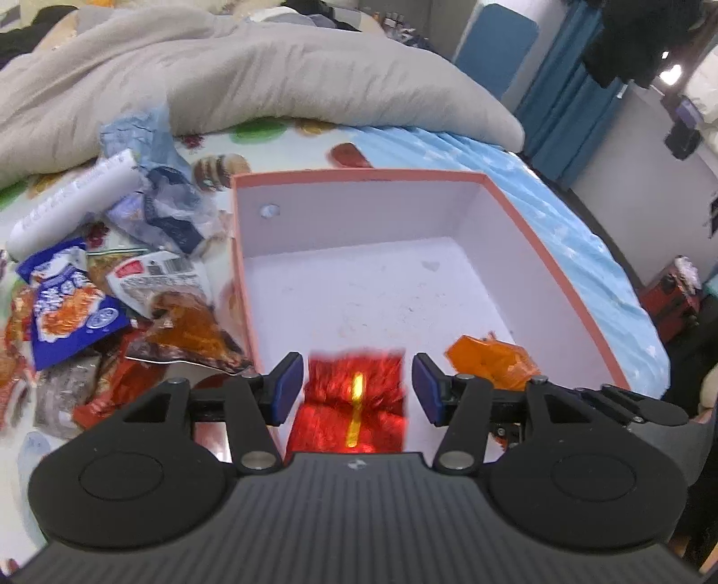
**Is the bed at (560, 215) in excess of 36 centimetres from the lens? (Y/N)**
Y

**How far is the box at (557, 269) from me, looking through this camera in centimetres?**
31.6

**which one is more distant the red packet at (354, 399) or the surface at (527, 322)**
surface at (527, 322)

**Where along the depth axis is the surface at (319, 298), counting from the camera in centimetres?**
36.5

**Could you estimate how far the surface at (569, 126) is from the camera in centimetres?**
163.7

